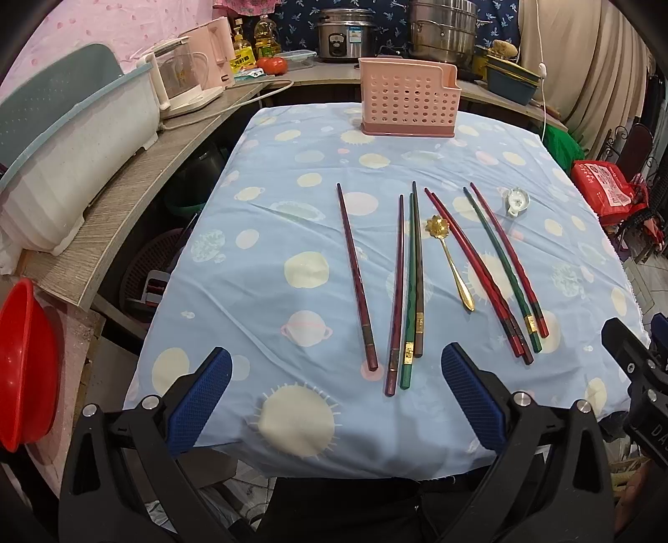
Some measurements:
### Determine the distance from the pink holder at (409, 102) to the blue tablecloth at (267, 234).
33.5cm

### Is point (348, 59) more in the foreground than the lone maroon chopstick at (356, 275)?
no

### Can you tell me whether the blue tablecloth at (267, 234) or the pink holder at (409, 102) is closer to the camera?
the blue tablecloth

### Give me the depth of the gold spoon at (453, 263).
25.1cm

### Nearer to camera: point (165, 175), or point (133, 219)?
point (133, 219)

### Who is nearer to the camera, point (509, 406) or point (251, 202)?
point (509, 406)

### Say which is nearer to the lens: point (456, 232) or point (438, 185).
point (456, 232)

